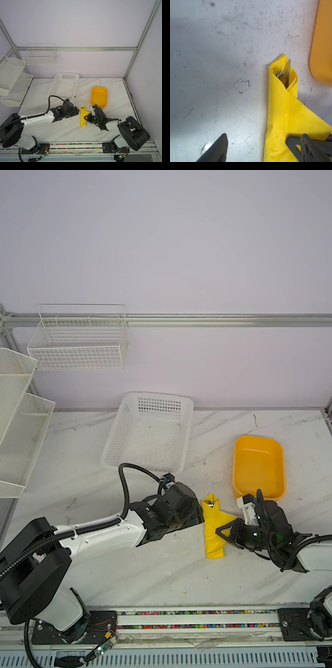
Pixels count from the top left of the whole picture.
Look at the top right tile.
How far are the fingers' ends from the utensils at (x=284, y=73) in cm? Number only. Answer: 11.7
